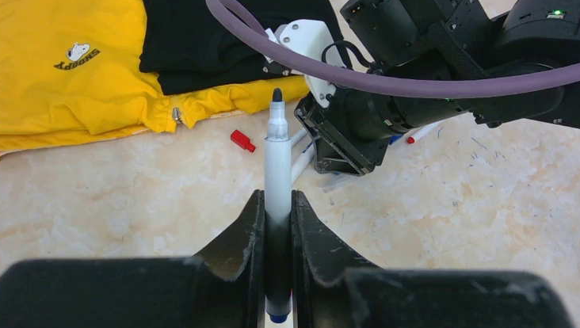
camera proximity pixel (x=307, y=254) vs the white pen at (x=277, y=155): pixel (x=307, y=254)
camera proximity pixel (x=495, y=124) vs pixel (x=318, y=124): pixel (x=495, y=124)
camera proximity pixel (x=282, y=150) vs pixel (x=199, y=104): pixel (x=282, y=150)
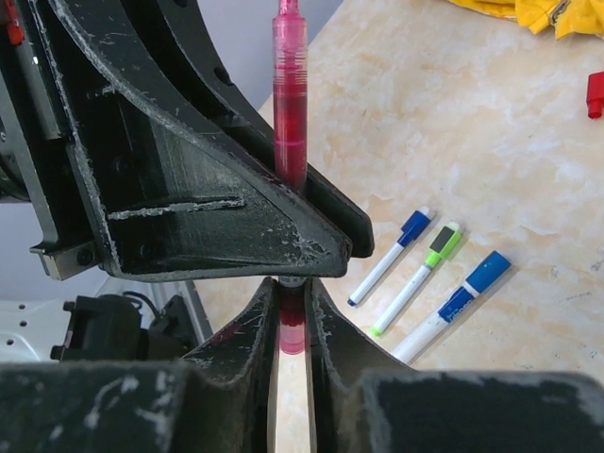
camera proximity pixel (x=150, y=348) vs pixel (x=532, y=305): pixel (x=532, y=305)
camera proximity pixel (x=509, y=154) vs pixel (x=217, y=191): pixel (x=217, y=191)
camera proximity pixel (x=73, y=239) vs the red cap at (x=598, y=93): pixel (x=73, y=239)
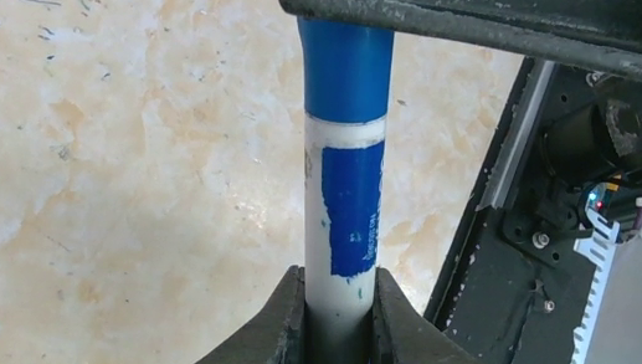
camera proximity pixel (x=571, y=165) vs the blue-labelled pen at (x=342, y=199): the blue-labelled pen at (x=342, y=199)
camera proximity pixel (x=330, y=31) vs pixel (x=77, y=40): pixel (x=330, y=31)
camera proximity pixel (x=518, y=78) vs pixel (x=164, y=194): pixel (x=164, y=194)
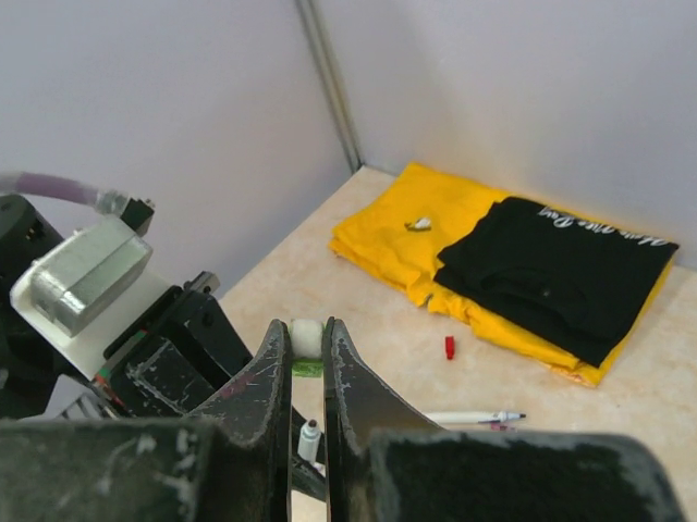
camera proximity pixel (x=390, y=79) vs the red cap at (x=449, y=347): the red cap at (x=449, y=347)
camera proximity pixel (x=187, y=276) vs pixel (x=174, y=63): pixel (x=174, y=63)
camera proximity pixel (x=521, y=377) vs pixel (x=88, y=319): pixel (x=88, y=319)
